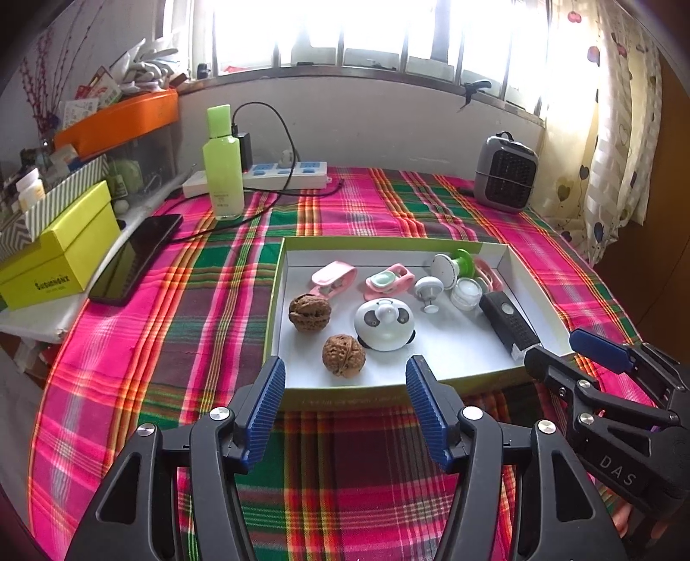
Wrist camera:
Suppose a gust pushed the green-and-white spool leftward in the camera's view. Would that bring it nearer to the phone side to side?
yes
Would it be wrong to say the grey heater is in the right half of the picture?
no
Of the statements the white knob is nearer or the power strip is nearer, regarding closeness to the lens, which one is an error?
the power strip is nearer
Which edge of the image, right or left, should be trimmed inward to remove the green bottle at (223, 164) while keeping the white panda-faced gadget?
left
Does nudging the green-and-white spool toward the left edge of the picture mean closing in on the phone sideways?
yes
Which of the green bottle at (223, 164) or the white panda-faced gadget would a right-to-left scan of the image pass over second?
the green bottle
